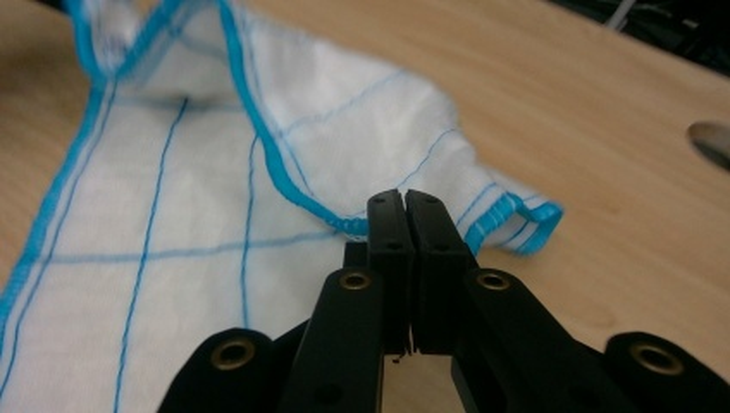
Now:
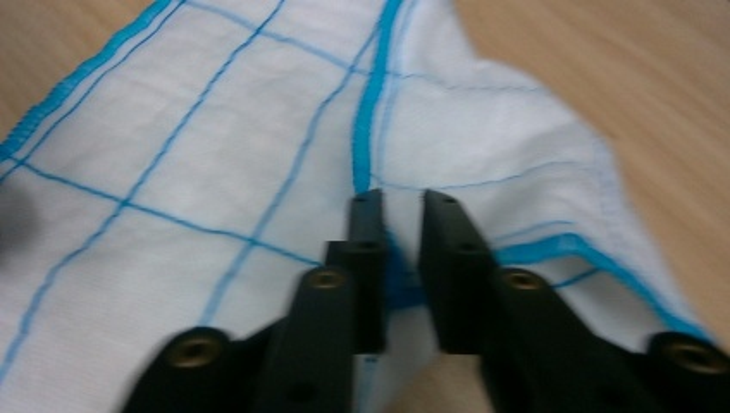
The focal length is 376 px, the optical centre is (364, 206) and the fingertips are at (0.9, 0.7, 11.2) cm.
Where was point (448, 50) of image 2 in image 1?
[301, 79]
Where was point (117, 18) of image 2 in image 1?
[65, 133]
